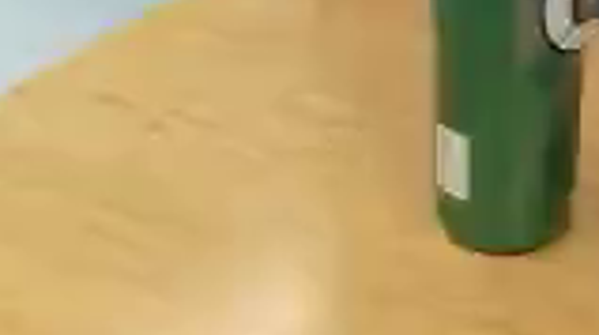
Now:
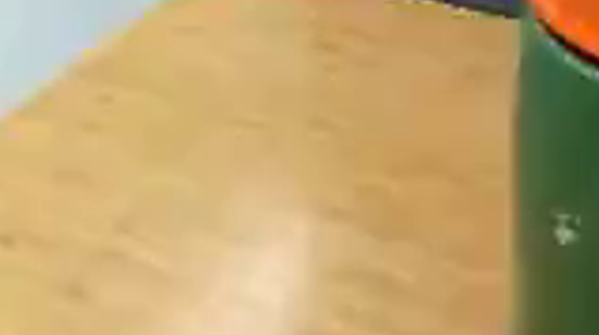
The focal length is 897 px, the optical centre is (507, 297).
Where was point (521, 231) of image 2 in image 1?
[435, 2]
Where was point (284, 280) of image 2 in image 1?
[296, 126]
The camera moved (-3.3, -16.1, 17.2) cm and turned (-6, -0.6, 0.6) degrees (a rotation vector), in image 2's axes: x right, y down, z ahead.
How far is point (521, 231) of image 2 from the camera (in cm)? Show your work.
Same point in image 1: (435, 2)
Lens distortion: small
With the camera's turn undone = (435, 2) rotated by (6, 0.6, -0.6) degrees = (438, -105)
Disparity in y = -105 − 231 = -336 px
Pixels from centre = -105 − 297 = -402 px
Depth = (focal length × move down − pixels from centre × move ahead) ÷ disparity = (897 × (-16.1) − (-402) × 17.2) ÷ (-336) = (-14441.7 − (-6914.4)) ÷ (-336) = -7527.3 ÷ (-336) = 22.4 cm
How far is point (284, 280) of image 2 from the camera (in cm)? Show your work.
Same point in image 1: (296, 126)
Lens distortion: small
With the camera's turn undone = (296, 126) rotated by (6, 0.6, -0.6) degrees = (298, 29)
Disparity in y = 29 − 280 = -251 px
Pixels from centre = 29 − 297 = -268 px
Depth = (focal length × move down − pixels from centre × move ahead) ÷ disparity = (897 × (-16.1) − (-268) × 17.2) ÷ (-251) = (-14441.7 − (-4609.6)) ÷ (-251) = -9832.1 ÷ (-251) = 39.2 cm
